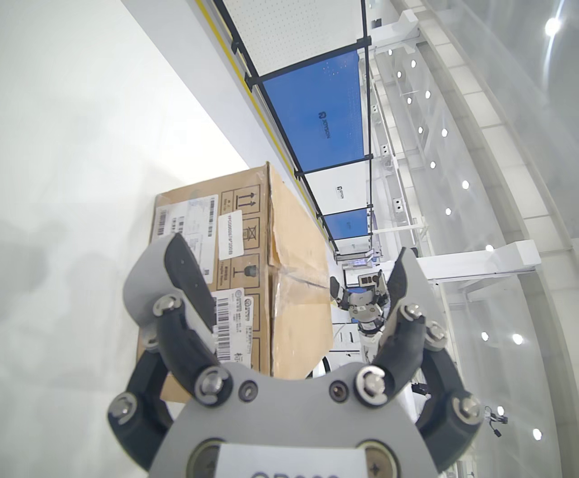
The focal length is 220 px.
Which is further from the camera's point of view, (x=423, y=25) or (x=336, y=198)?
(x=423, y=25)

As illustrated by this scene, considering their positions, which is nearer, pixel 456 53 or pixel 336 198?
pixel 336 198

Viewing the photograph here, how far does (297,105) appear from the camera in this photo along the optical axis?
2.24 m

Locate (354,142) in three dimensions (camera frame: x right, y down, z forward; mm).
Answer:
(760, -1213, 2681)

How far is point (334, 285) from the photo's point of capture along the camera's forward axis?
0.50 meters

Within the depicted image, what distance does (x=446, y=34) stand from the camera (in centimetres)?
471.0

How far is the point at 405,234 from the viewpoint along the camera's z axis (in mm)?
6226

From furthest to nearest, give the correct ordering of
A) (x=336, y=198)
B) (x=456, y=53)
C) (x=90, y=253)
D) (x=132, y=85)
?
(x=456, y=53), (x=336, y=198), (x=132, y=85), (x=90, y=253)

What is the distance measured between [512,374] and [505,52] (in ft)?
21.47

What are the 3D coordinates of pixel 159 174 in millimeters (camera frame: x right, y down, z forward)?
(-186, -90, 292)

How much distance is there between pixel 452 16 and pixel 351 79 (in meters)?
5.38

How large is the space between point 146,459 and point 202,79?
1855mm

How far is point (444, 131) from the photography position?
17.746 ft

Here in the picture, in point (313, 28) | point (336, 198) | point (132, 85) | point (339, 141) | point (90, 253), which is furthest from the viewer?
point (336, 198)

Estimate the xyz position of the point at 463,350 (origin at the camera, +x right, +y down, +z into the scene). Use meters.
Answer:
(4.284, 2.819, 5.198)

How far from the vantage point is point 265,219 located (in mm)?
225

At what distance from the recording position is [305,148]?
2.76 m

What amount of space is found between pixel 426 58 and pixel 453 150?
8.424 feet

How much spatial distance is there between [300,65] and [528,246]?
5.32 m

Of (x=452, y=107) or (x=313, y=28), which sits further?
(x=452, y=107)

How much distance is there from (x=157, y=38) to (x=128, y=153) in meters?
1.37

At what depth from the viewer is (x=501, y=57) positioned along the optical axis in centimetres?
376.8

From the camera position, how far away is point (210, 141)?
405 millimetres
